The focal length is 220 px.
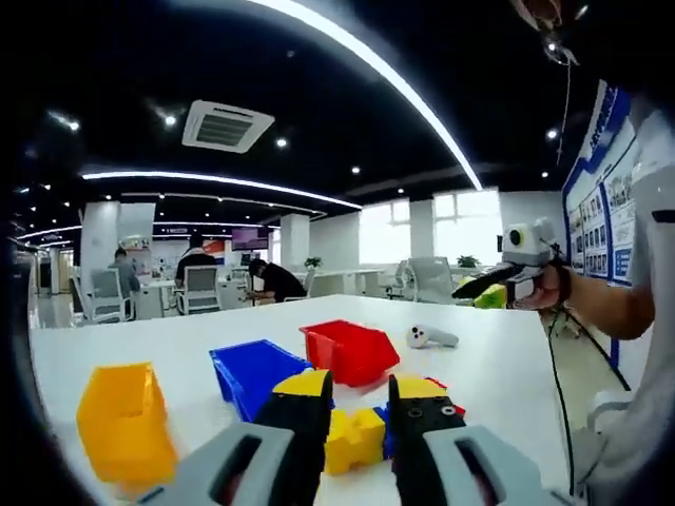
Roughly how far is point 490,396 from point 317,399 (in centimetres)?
33.0

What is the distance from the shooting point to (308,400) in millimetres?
83

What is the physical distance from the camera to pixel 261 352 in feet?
1.132

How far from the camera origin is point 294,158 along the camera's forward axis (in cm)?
325.6

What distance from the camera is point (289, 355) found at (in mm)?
306

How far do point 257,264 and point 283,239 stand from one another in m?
3.170

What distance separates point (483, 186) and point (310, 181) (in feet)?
11.722

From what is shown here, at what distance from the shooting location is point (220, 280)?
2.603m

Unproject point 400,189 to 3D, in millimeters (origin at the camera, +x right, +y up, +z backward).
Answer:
(1017, 1821, -4552)

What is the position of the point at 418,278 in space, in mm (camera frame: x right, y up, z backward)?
(563, -54, -1888)

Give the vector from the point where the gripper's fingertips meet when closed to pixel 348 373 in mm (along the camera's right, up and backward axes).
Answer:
(-6, -120, -225)

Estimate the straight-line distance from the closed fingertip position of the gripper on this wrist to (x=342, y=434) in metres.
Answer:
0.100

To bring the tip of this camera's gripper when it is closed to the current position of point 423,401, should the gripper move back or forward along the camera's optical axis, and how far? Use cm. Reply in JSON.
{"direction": "back", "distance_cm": 5.0}

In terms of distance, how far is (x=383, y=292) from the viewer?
461.4 centimetres

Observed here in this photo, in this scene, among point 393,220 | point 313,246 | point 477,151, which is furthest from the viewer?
point 313,246

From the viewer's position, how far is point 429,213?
4642 mm

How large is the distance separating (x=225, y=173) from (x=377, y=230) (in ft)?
12.188

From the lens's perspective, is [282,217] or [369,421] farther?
[282,217]

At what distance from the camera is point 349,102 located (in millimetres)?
1980

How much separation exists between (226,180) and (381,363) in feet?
13.365

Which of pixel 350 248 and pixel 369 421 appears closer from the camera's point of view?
pixel 369 421

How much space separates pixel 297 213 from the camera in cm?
559.0

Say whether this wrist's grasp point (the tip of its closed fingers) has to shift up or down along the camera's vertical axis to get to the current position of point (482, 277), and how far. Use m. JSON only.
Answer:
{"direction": "up", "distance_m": 0.043}

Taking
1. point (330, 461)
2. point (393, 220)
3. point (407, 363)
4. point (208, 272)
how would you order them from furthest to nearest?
1. point (393, 220)
2. point (208, 272)
3. point (407, 363)
4. point (330, 461)

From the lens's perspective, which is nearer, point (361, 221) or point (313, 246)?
point (361, 221)

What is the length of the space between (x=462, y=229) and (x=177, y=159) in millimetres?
5409

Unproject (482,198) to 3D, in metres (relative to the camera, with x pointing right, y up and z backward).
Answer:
(2.673, 1.535, -3.883)
